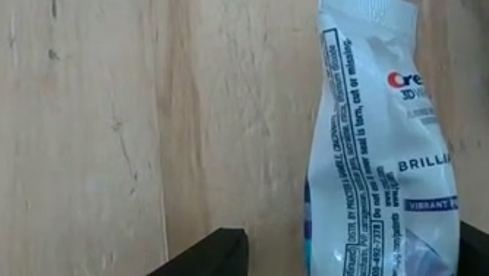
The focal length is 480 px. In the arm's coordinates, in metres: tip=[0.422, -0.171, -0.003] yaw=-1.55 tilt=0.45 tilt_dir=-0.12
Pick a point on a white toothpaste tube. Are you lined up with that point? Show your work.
White toothpaste tube: at (379, 238)
Where the gripper would land: (342, 237)
Offset right in the image: about 0.004 m
Offset up in the image: about 0.001 m
Image right, in the arm's axes = (cos(yaw), sin(yaw)) = (cos(-1.55), sin(-1.55)) = (0.021, -1.000)
Image up, in the arm's axes = (-sin(yaw), cos(yaw)) = (1.000, 0.021)
Move = offset right * image right + offset up * image up = 0.004 * (0.021, -1.000) + 0.001 * (1.000, 0.021) = (0.001, -0.004) m
New position = tip + move = (0.422, -0.171) + (0.001, -0.004) = (0.423, -0.175) m
Length of the move = sqrt(0.001^2 + (-0.004)^2) = 0.004 m
Lined up (within 0.02 m)? 0.004 < 0.02, so yes
